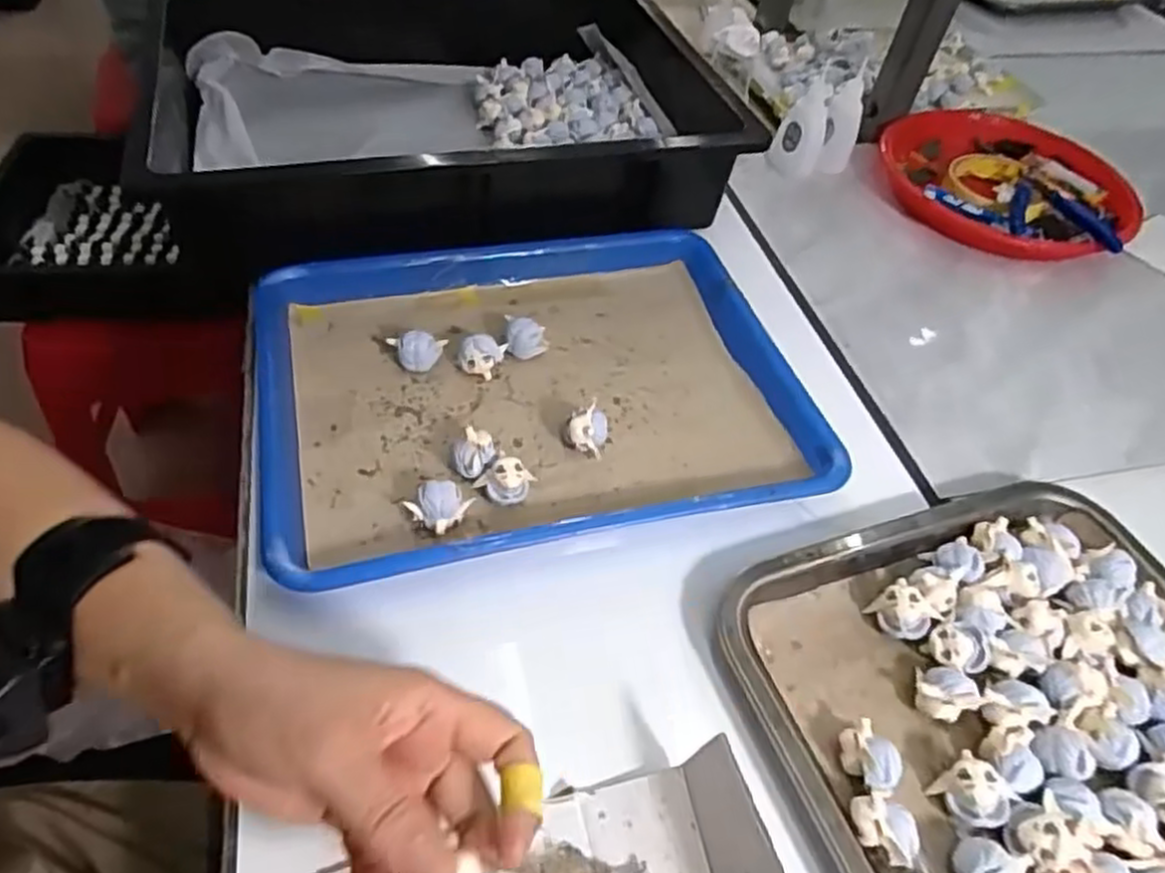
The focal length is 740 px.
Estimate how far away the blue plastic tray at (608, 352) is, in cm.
48.4
